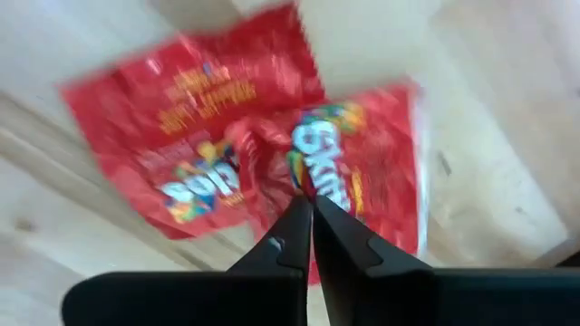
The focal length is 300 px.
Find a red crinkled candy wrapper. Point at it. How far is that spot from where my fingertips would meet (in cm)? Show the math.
Where the fingertips would meet: pixel (318, 211), depth ≈ 10.9 cm
Red crinkled candy wrapper: pixel (156, 107), depth ≈ 10.2 cm
Ahead = object depth − fingertip depth = 10.2 − 10.9 = -0.7 cm
Right of the fingertips ≈ -5.7 cm
Down from the fingertips ≈ -3.7 cm
Straight-line distance = √(ahead² + right² + down²) = √((-0.7)² + (-5.7)² + (-3.7)²) = 6.8 cm
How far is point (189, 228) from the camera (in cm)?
12.2
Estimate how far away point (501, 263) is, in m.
0.151
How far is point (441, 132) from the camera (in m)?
0.119
